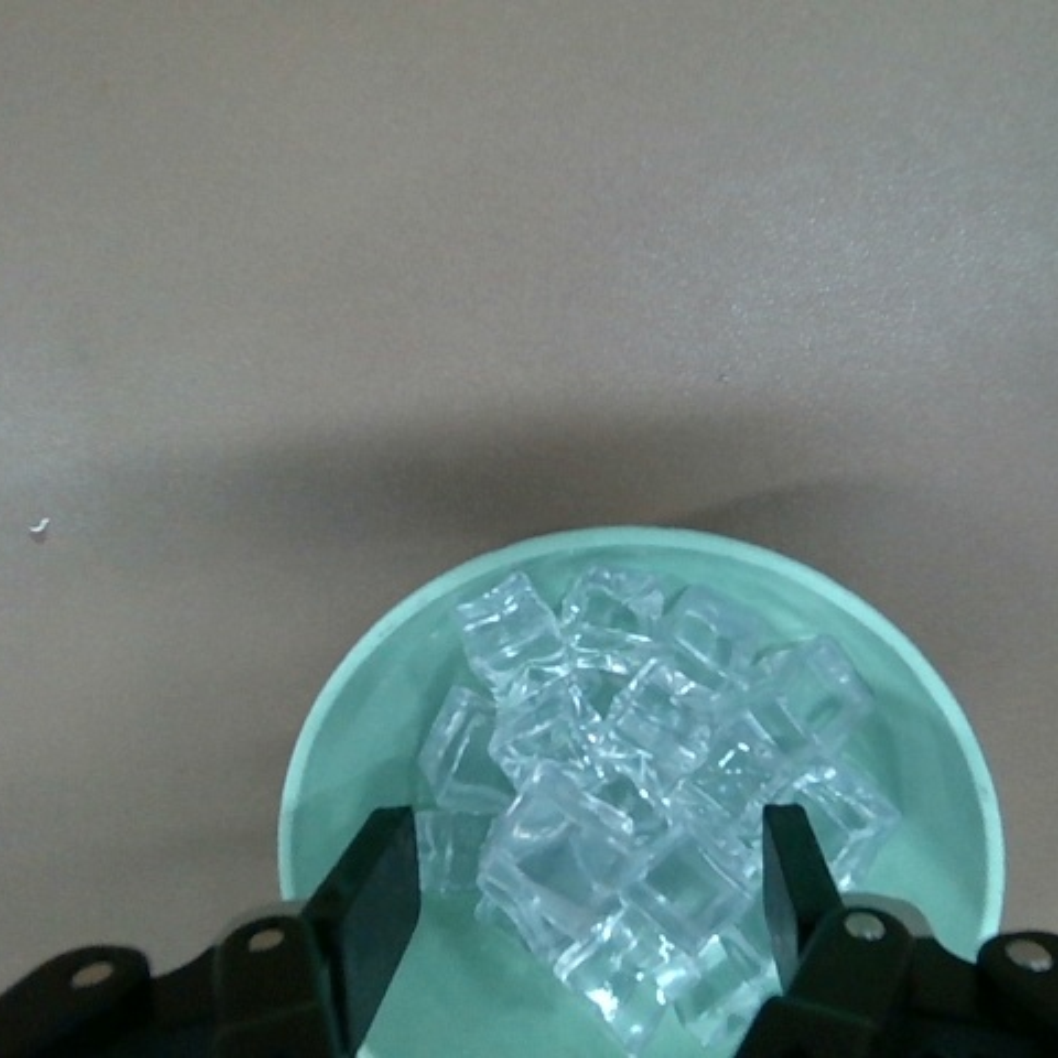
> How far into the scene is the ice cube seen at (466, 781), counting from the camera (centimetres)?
roughly 18.7 cm
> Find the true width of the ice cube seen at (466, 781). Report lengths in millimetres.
roughly 16 mm
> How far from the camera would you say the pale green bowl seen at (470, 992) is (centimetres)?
roughly 19.0 cm
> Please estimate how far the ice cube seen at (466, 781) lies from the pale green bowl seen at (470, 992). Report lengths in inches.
roughly 1.9 in
